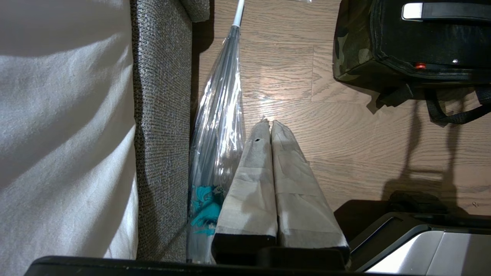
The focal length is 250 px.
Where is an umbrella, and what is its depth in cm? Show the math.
Pixel: (220, 114)
Opposite edges: (194, 127), (244, 136)
Apparent size = √((244 − 194)² + (136 − 127)²) = 51 px
Physical size ≈ 11.2 cm
Distance from the camera = focal length × physical size / apparent size = 250 × 11.2 / 51 = 54.9 cm
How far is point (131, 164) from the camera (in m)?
0.249
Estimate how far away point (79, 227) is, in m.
0.173
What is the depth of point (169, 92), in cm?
34.0
